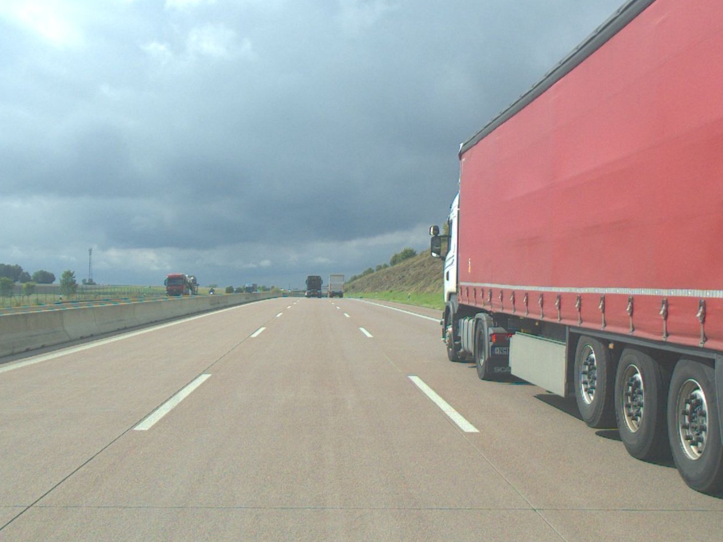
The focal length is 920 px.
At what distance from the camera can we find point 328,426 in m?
10.1

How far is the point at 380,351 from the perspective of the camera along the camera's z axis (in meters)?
21.5

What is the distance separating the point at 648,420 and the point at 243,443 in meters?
3.76

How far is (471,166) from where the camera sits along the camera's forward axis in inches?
658

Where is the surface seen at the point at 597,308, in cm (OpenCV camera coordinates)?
(239, 36, 944)

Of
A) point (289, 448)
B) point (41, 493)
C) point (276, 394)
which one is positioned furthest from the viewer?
point (276, 394)

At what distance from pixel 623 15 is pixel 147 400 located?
7.31 meters

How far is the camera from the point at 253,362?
18091 millimetres

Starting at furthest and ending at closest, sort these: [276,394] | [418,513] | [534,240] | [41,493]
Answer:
[276,394] → [534,240] → [41,493] → [418,513]

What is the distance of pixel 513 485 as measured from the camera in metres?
7.15

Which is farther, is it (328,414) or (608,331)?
(328,414)

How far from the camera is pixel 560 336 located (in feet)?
41.8

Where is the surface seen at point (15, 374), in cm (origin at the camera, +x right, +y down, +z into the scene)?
(-585, 166, 1544)

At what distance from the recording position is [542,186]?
11.6 m

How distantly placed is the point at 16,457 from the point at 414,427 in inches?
163

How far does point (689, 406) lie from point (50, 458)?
5.41m

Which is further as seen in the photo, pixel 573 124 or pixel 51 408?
pixel 51 408

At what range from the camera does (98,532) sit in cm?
562

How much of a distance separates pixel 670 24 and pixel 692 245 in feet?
6.05

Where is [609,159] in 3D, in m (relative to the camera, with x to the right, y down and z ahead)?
(2.43, -1.04, 9.15)

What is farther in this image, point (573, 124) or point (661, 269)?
point (573, 124)

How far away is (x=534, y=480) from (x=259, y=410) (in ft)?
15.0

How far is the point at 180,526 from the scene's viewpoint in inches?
230
